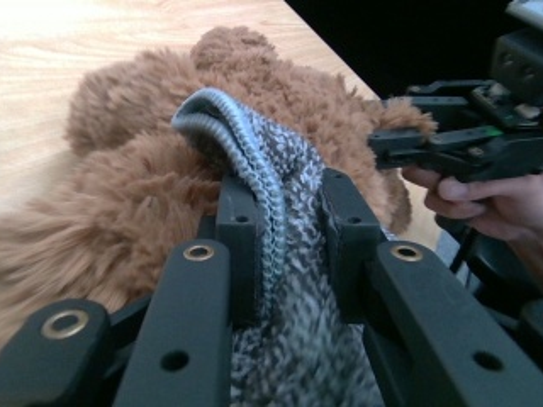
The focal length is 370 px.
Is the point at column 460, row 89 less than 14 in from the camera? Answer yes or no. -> yes
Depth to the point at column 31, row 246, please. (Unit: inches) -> 4.6 in
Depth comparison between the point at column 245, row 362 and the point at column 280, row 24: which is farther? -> the point at column 280, row 24
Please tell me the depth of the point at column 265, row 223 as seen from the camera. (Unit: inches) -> 3.7 in
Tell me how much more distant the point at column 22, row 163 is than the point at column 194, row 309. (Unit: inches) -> 5.2 in
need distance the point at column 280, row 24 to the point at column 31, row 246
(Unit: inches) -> 18.3 in
